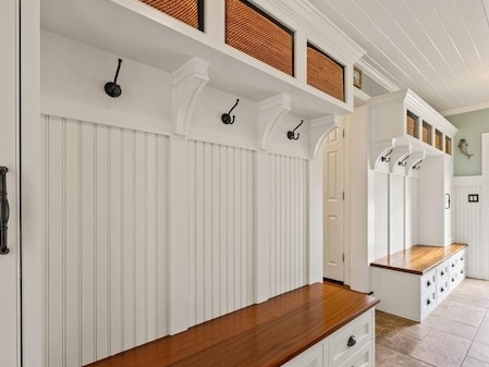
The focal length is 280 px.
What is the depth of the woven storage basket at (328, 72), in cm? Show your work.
Edges: (307, 43), (345, 101)
Real size: about 43.1 cm
Size in the image = sqrt((345 - 307)^2 + (101 - 43)^2) = 69 px
Distance = focal length * real size / size in the image = 280 * 43.1 / 69 = 174.9 cm
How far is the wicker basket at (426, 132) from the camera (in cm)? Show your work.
Edges: (427, 122), (427, 143)
Real size: about 26.5 cm
Size in the image = 143 - 122 = 21 px
Distance = focal length * real size / size in the image = 280 * 26.5 / 21 = 353.3 cm
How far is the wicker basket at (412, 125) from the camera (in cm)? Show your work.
Edges: (412, 112), (412, 136)
Real size: about 26.7 cm
Size in the image = 136 - 112 = 24 px
Distance = focal length * real size / size in the image = 280 * 26.7 / 24 = 311.5 cm
